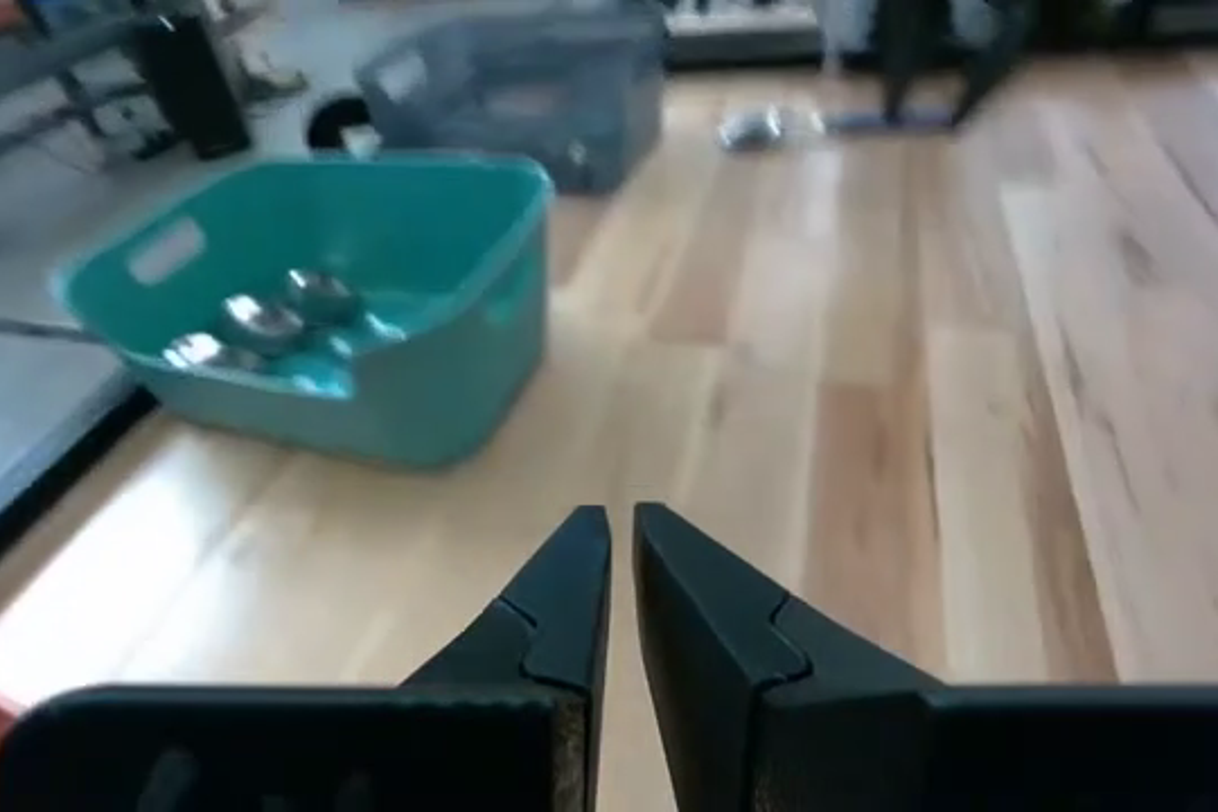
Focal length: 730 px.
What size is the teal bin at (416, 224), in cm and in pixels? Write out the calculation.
Actual size ≈ 21.0 cm
Opposite edges: (73, 311), (544, 311)
Size in the image = 544 - 73 = 471 px
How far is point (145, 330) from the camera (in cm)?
36.1
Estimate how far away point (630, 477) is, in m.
0.291
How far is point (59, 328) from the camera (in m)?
2.297
